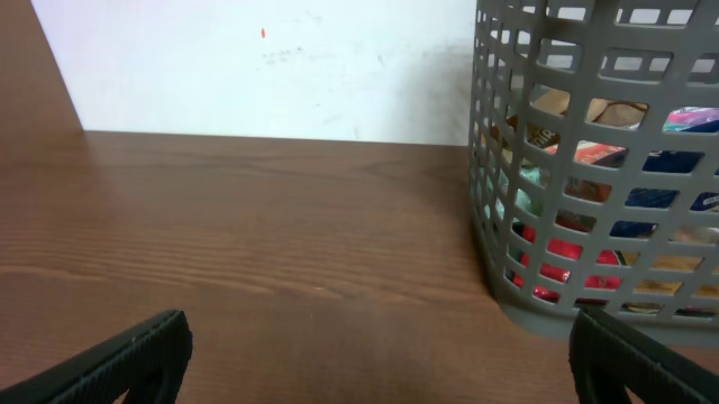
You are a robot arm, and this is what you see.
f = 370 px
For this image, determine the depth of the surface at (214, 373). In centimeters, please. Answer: 26.3
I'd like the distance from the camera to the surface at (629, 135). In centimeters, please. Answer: 17.4
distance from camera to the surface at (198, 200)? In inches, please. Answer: 18.2
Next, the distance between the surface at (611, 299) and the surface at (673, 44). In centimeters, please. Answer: 16.6
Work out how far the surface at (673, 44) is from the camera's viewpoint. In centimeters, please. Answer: 14.9
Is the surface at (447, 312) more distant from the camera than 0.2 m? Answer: yes
